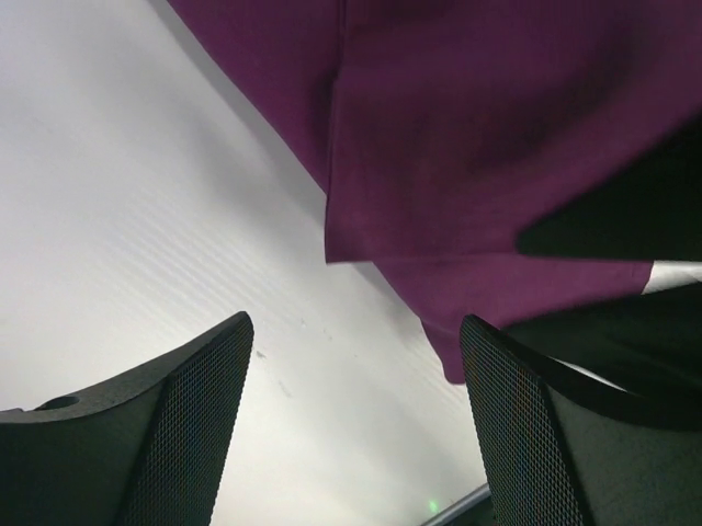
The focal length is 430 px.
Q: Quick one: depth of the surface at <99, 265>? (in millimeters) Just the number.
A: 227
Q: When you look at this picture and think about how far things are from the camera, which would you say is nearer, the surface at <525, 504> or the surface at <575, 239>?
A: surface at <525, 504>
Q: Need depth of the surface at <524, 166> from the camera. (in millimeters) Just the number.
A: 183
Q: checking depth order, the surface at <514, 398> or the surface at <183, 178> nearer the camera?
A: surface at <514, 398>
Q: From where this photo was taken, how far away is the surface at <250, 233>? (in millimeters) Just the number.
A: 233
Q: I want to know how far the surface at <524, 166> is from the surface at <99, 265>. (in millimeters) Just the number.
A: 219
